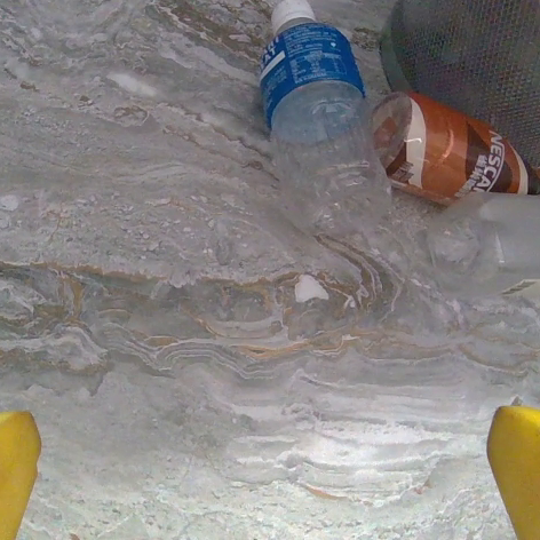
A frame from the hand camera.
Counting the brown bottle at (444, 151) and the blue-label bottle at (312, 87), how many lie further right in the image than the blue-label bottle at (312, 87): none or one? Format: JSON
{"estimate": "one"}
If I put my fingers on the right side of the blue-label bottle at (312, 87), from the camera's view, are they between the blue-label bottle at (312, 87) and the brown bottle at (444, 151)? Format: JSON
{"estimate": "yes"}
